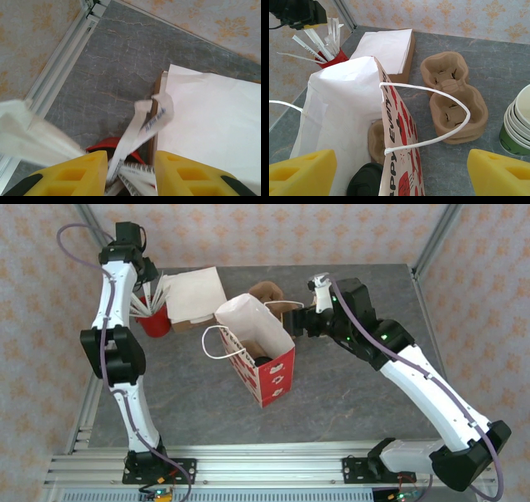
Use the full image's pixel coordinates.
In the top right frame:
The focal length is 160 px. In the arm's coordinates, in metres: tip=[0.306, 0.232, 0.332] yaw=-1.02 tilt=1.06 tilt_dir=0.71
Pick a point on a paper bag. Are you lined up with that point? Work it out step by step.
Paper bag: pixel (343, 106)
Going straight down, the gripper lands at: (441, 189)
Gap right in the picture ≈ -0.156 m
Gap up in the picture ≈ 0.134 m
Picture right, in the arm's axes = (cos(yaw), sin(yaw)) = (cos(-1.02), sin(-1.02)) = (0.523, -0.852)
Picture up, in the arm's axes = (-sin(yaw), cos(yaw)) = (0.852, 0.523)
Move = gap right × picture right + gap up × picture up = -0.156 × (0.523, -0.852) + 0.134 × (0.852, 0.523) = (0.033, 0.203) m
Goal = tip + move = (0.306, 0.232) + (0.033, 0.203) = (0.339, 0.435) m
Distance to move = √(0.033² + 0.203²) = 0.206 m
Lined up (within 0.02 m)? 0.206 ≥ 0.02, so no
